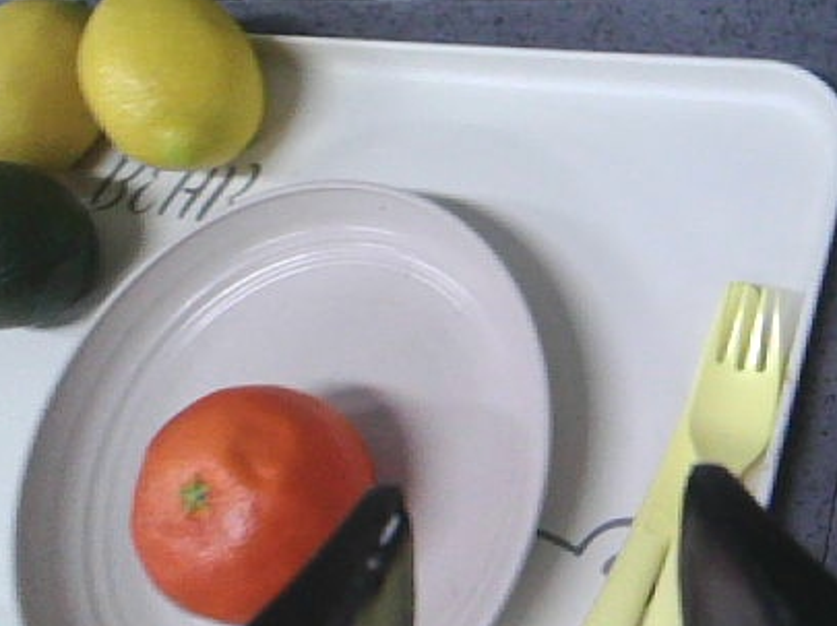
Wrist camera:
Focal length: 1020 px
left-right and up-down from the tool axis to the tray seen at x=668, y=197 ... 1.5 inches right; 0.9 inches down.
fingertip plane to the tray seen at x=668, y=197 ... 8.7 inches.
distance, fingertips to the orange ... 7.0 inches.
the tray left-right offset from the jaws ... 1.5 inches right.
